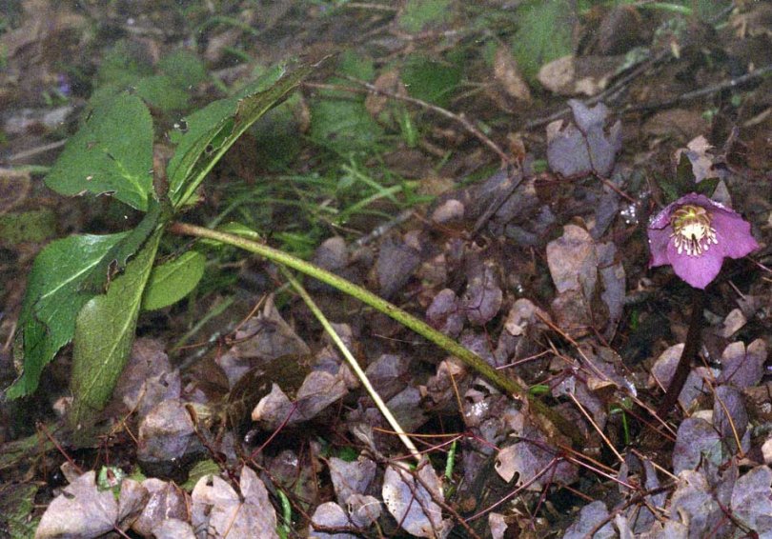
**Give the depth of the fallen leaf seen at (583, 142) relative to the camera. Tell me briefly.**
The fallen leaf seen at (583, 142) has a depth from the camera of 737 mm.

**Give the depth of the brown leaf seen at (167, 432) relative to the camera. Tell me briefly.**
The brown leaf seen at (167, 432) has a depth from the camera of 660 mm.

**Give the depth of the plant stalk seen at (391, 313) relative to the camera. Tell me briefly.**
The plant stalk seen at (391, 313) has a depth from the camera of 655 mm.

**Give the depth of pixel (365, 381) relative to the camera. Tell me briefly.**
Pixel (365, 381) has a depth from the camera of 681 mm.

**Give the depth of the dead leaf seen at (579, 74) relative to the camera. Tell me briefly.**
The dead leaf seen at (579, 74) has a depth from the camera of 914 mm.

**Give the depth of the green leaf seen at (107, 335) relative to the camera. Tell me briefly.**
The green leaf seen at (107, 335) has a depth from the camera of 646 mm.

